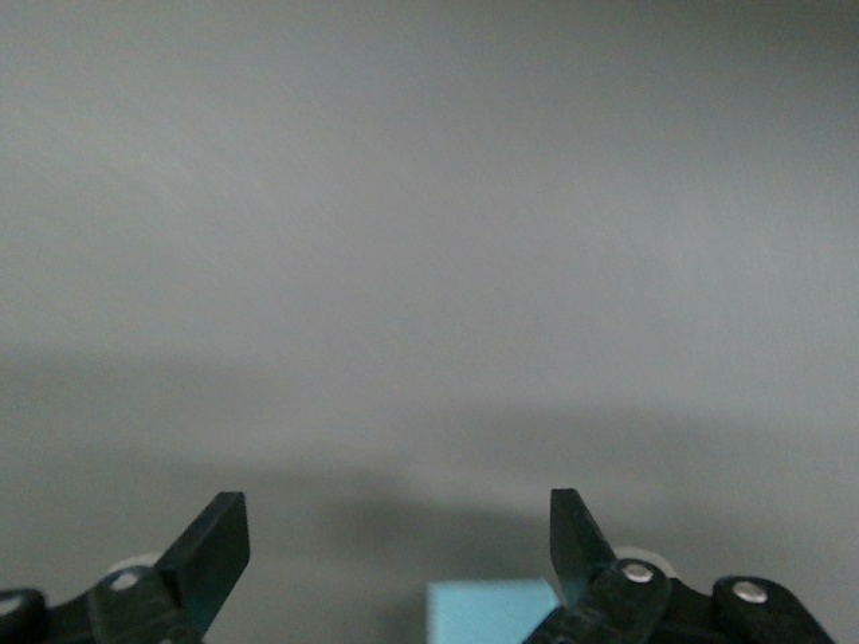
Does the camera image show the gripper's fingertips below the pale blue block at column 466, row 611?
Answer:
No.
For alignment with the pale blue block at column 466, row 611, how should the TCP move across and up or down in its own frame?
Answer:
It's 2.3 cm right and 5.1 cm down.
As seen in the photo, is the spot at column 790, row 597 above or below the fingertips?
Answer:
The spot at column 790, row 597 appears below the fingertips in the photo.
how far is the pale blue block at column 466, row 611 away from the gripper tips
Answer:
Something like 6.4 cm.
